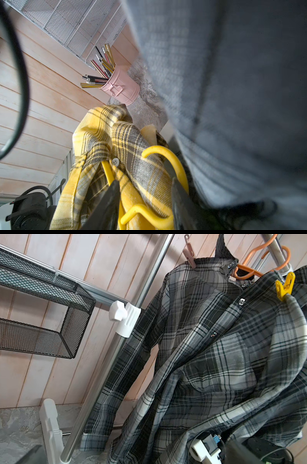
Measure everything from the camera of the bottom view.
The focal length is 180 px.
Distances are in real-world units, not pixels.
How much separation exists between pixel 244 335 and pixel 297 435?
0.707ft

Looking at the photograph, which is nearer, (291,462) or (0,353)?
(291,462)

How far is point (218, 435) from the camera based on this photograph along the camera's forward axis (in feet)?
1.214

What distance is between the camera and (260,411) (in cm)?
35.7

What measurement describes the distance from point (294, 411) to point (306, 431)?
1.566 ft

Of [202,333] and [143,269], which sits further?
[143,269]

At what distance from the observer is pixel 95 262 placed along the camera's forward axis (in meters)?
0.457

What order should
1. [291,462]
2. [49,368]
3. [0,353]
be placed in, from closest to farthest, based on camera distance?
1. [291,462]
2. [0,353]
3. [49,368]

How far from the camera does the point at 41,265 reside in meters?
0.347

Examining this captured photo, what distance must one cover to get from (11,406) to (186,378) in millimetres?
501

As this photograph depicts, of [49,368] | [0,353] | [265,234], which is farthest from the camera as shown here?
[49,368]

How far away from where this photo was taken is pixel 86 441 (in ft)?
1.608

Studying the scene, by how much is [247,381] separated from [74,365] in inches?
18.79

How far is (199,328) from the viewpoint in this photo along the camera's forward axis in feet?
1.263

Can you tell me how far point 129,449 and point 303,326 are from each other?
437 mm

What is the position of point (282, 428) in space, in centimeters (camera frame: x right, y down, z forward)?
(24.6, 14.4, 38.2)

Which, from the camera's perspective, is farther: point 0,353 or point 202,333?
point 0,353

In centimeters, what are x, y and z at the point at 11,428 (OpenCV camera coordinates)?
(-36.2, 19.1, 44.0)

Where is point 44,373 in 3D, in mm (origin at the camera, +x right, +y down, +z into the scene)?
(-325, 68, 517)

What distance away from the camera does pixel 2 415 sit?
45.2cm

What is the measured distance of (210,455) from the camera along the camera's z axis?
0.342 metres

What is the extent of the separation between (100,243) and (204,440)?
47.1 centimetres

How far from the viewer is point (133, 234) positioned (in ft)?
1.584
